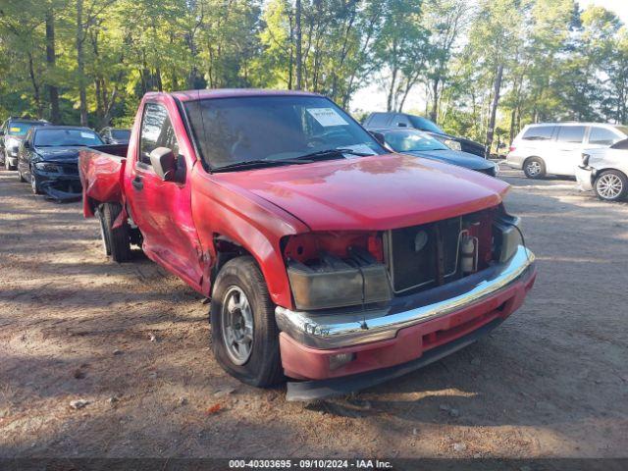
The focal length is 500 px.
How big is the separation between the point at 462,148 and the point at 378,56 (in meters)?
22.6

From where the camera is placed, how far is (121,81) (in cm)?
3384

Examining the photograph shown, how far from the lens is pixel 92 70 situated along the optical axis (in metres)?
29.3

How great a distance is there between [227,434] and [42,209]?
901cm

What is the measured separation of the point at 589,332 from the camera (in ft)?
13.7

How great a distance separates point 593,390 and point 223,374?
250cm

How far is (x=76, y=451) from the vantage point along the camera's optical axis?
9.02ft

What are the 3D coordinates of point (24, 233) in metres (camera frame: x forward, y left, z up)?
(8.12, 4.71, 0.04)

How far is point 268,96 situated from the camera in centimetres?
444

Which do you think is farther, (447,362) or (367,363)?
(447,362)

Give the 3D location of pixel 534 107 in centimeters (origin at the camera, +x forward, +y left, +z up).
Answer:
(3981, -1754, 1020)

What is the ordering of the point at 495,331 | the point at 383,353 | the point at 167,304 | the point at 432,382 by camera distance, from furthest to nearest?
1. the point at 167,304
2. the point at 495,331
3. the point at 432,382
4. the point at 383,353

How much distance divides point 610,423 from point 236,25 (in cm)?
3361

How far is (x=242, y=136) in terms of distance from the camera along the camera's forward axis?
401cm

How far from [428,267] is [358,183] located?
0.70 m

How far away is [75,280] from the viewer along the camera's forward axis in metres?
5.74

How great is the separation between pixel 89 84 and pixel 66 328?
25.4m

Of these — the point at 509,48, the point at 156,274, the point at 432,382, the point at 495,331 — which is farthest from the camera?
the point at 509,48

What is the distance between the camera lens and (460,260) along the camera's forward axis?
11.0 ft

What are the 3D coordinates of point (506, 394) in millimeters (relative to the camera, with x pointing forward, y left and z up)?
(3230, -1246, -1030)

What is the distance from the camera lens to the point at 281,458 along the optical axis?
2670 mm

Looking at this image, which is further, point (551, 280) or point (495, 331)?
point (551, 280)

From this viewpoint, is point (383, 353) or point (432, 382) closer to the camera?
point (383, 353)
